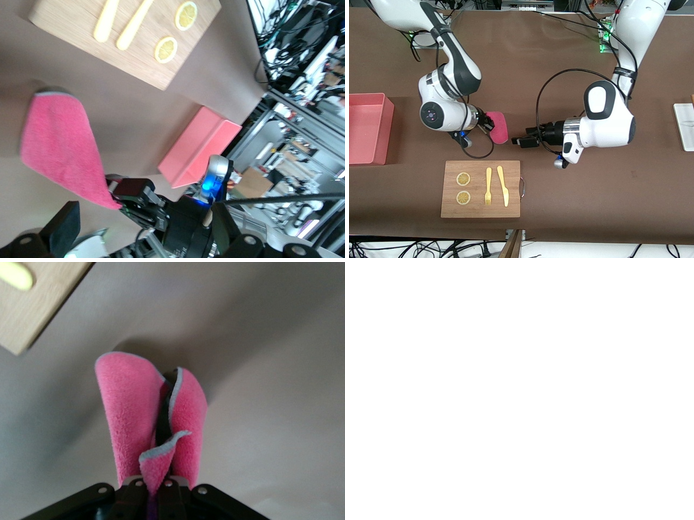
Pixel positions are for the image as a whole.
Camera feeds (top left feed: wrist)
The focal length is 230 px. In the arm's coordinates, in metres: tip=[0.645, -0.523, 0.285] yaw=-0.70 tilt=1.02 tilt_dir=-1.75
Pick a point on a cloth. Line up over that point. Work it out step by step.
Cloth: at (61, 148)
Going straight down, the gripper lands at: (16, 41)
Offset right in the picture ≈ -0.031 m (measured parallel to the ground, though from here the point appears right of the landing spot)
Offset up in the picture ≈ -0.180 m
Picture right, in the arm's axes = (cos(yaw), sin(yaw)) = (cos(-0.70), sin(-0.70)) = (0.765, -0.644)
Picture up, in the arm's axes = (-sin(yaw), cos(yaw)) = (0.644, 0.765)
Move = offset right · picture right + offset up · picture up = -0.031 · (0.765, -0.644) + (-0.180) · (0.644, 0.765) = (-0.140, -0.118) m
Goal = tip + move = (0.645, -0.523) + (-0.140, -0.118) = (0.505, -0.641) m
Length of the move = √((-0.140)² + (-0.118)²) = 0.183 m
Lined up before the move (within 0.02 m)? 0.183 ≥ 0.02, so no
